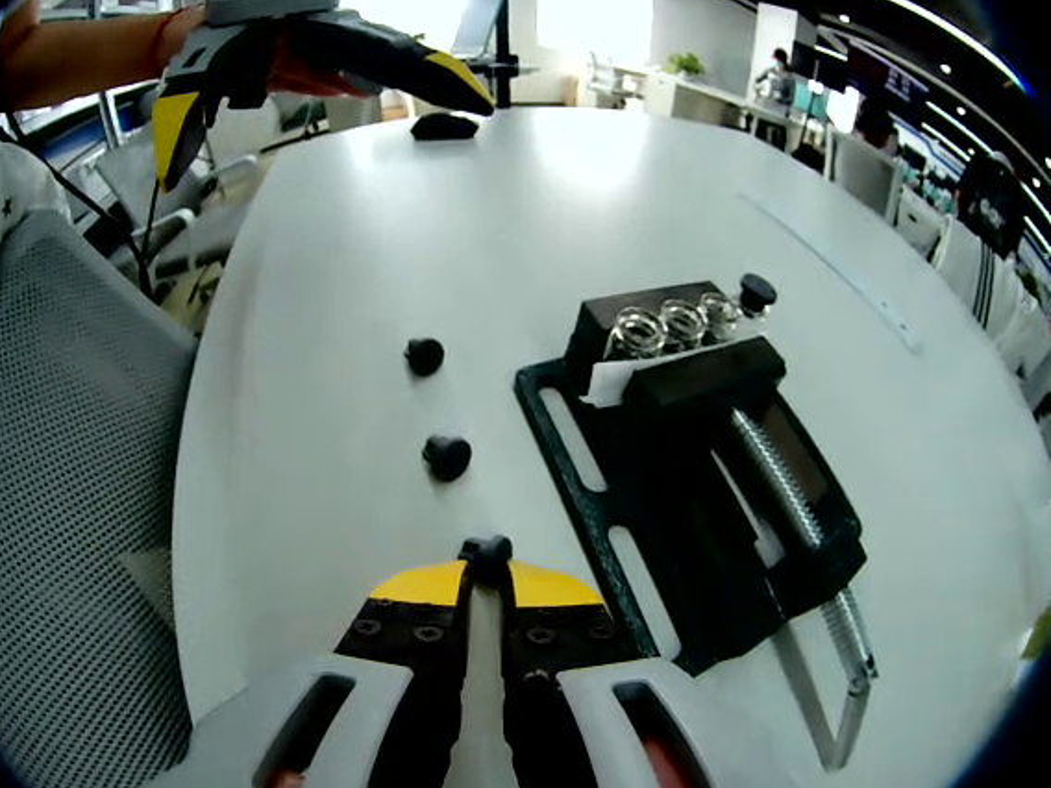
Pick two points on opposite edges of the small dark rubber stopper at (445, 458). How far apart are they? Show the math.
Actual size: about 1.9 cm
Endpoints: (422, 455), (469, 462)
Size in pixels = sqrt((469 - 422)^2 + (462 - 455)^2) = 48 px
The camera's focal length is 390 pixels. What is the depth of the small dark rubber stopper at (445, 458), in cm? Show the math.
Distance from the camera = focal length * actual size / size in pixels = 390 * 1.9 / 48 = 15.4 cm
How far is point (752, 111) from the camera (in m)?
2.097
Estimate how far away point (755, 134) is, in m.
2.422
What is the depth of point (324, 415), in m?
0.174
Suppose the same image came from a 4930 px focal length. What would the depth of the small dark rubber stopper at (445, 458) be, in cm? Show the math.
Distance from the camera = focal length * actual size / size in pixels = 4930 * 1.9 / 48 = 195.1 cm
